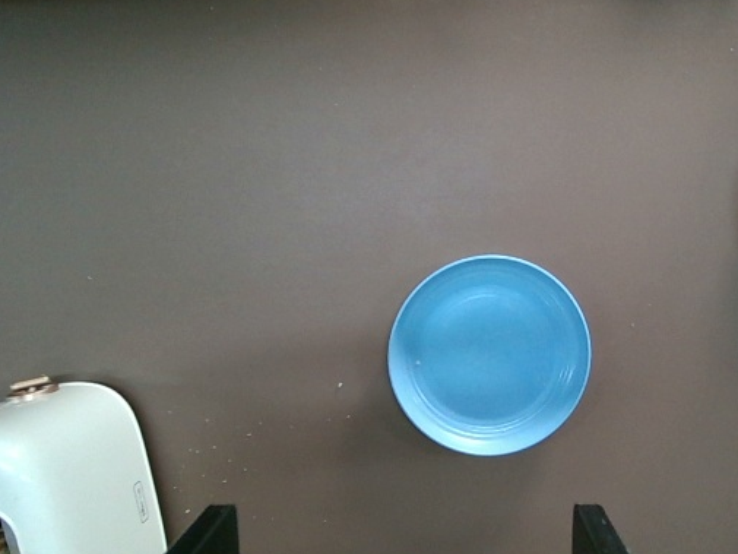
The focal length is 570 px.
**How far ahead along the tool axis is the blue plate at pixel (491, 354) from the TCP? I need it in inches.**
approximately 15.8 in

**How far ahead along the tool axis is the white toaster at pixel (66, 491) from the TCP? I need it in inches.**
approximately 9.6 in

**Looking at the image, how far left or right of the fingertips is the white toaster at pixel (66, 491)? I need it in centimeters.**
left by 27.1 cm

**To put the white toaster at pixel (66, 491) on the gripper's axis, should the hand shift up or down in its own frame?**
down

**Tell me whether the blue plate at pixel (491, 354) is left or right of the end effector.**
right

